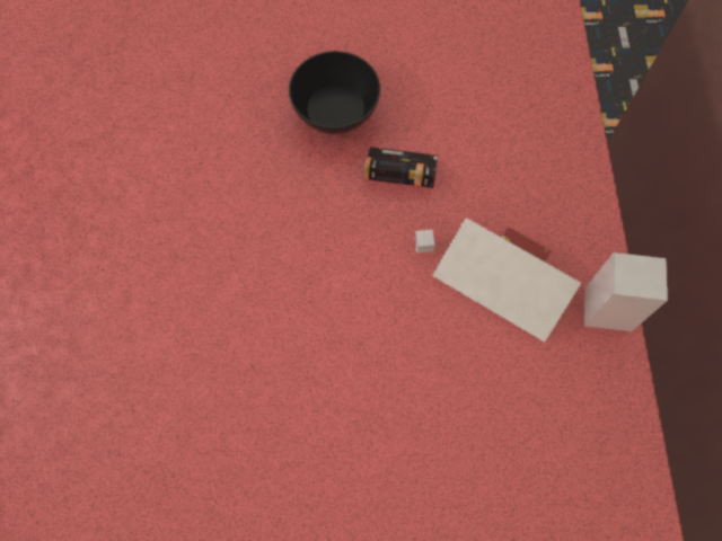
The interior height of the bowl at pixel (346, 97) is 2 inches.
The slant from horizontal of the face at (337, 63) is 70 deg.
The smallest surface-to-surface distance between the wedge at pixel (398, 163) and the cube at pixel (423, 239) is 3 inches.
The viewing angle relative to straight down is 22 deg.
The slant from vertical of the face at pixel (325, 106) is 90 deg.
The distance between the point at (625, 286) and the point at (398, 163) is 13 inches.
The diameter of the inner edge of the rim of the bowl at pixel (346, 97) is 5 inches.
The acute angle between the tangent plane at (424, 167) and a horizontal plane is 32 deg.
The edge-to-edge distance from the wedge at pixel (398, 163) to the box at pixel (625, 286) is 9 inches.
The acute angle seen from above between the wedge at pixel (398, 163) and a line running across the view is 8 deg.
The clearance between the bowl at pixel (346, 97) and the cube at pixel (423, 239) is 7 inches.
